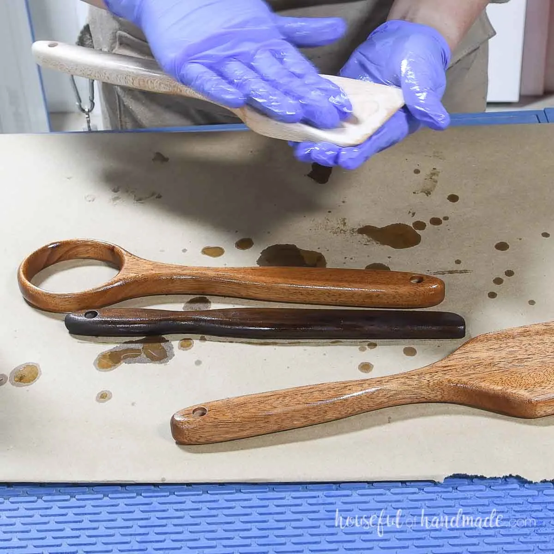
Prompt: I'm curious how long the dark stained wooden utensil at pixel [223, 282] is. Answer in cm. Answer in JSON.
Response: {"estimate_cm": 31.3}

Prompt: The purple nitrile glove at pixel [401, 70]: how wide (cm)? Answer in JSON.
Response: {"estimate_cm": 9.2}

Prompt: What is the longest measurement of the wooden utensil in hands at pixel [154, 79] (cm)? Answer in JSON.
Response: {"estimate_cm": 26.8}

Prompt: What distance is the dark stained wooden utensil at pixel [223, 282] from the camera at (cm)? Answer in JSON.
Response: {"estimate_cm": 74.1}

